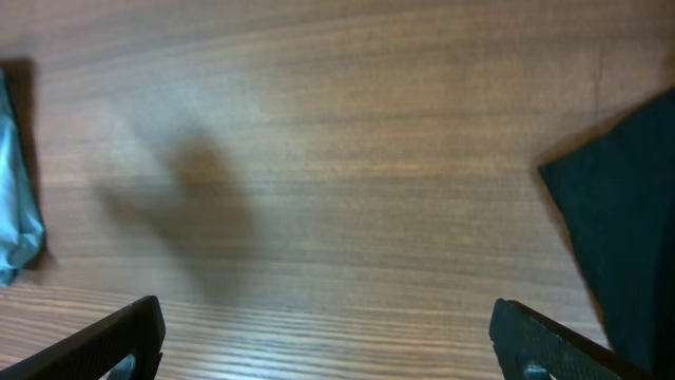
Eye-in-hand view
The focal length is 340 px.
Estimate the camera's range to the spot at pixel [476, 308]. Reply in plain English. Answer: The camera sees the spot at pixel [476, 308] at a depth of 28.5 centimetres.
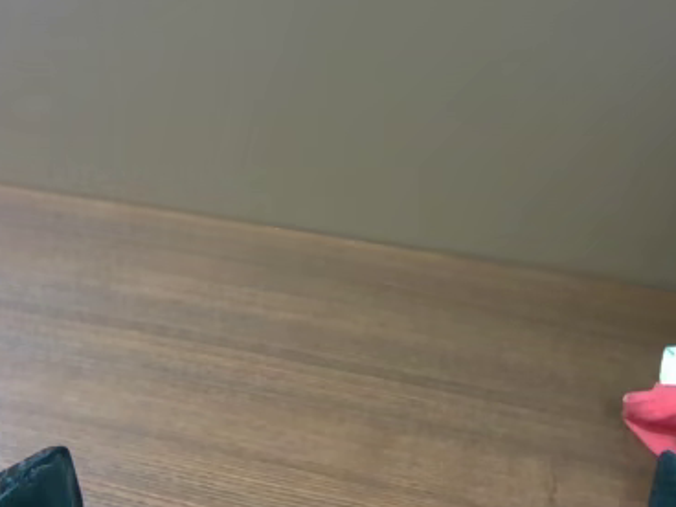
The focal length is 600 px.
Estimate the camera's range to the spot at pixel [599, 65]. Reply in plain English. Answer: The camera sees the spot at pixel [599, 65] at a depth of 51.1 centimetres.
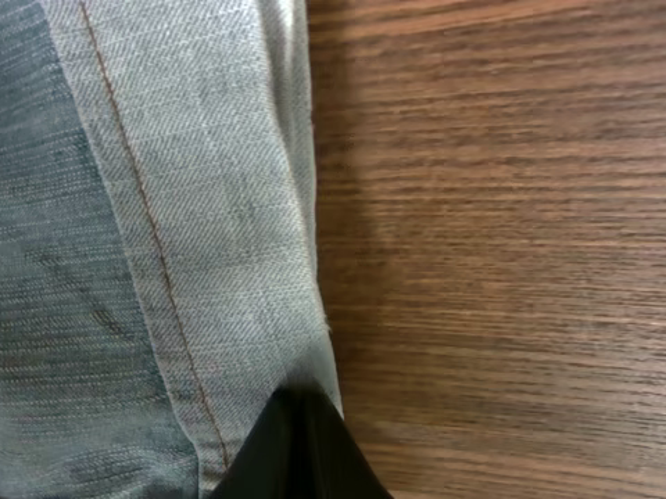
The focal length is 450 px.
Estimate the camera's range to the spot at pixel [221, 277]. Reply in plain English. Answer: The camera sees the spot at pixel [221, 277] at a depth of 10.7 centimetres.
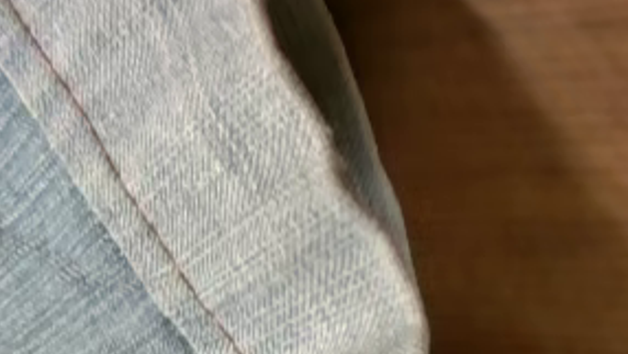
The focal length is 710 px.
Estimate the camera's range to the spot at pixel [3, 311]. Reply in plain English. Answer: The camera sees the spot at pixel [3, 311] at a depth of 12.1 centimetres.
